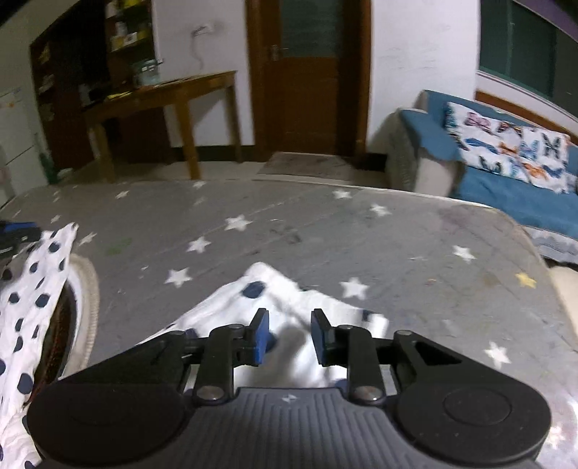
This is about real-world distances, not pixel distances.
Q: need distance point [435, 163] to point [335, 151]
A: 1245 mm
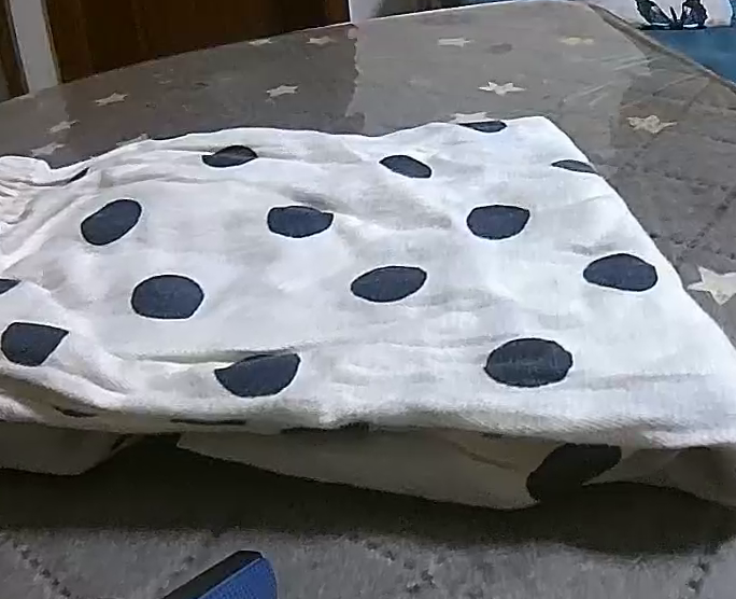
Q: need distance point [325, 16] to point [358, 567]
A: 2196 mm
